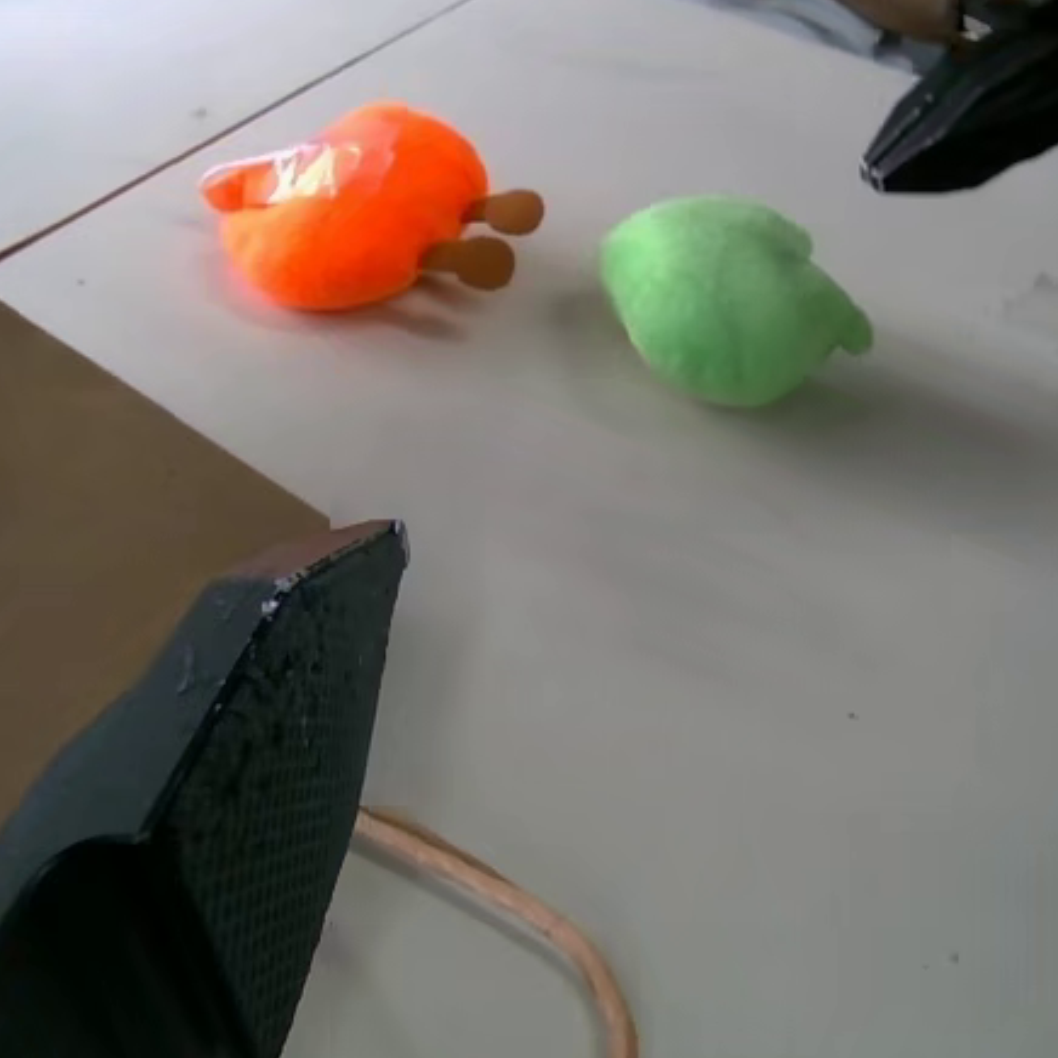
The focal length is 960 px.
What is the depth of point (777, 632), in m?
0.270
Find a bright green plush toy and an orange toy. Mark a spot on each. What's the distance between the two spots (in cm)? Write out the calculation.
Bright green plush toy: at (729, 311), depth ~ 30.8 cm
Orange toy: at (336, 222), depth ~ 30.9 cm
Gap across the image ~ 13.1 cm
Depth gap = 30.9 - 30.8 = 0.1 cm
Total distance = sqrt(gap across the image**2 + depth gap**2) = sqrt(13.1**2 + 0.1**2) = 13.1 cm
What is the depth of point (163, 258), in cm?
33.1
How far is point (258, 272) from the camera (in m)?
0.318
